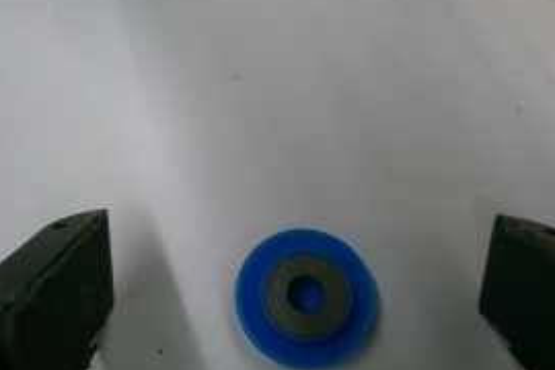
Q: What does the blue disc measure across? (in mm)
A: Roughly 30 mm.
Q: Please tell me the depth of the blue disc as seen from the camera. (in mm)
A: Roughly 91 mm.
